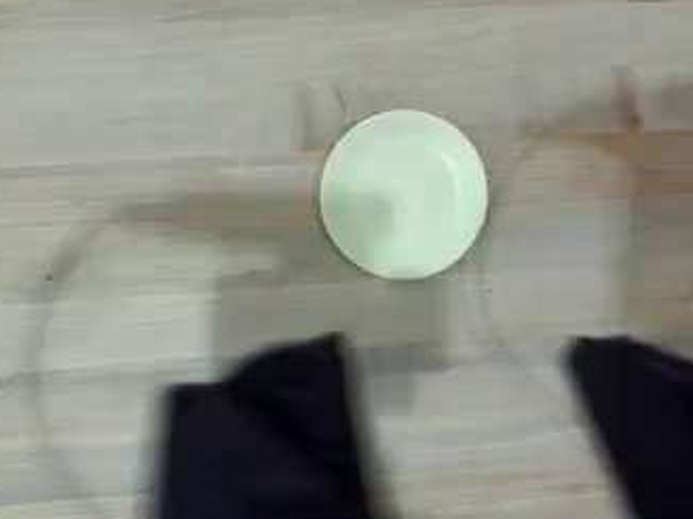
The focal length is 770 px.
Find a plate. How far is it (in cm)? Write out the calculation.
Position in the image: (402, 195)
Edges: (317, 195), (489, 195)
Span in the image = 489 − 317 = 172 px
Actual span ≈ 11.8 cm
Distance = focal length × actual span ÷ span in the image = 770 × 11.8 ÷ 172 = 52.8 cm
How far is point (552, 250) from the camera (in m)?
0.540
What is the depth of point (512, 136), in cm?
53.4
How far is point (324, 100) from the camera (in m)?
0.526
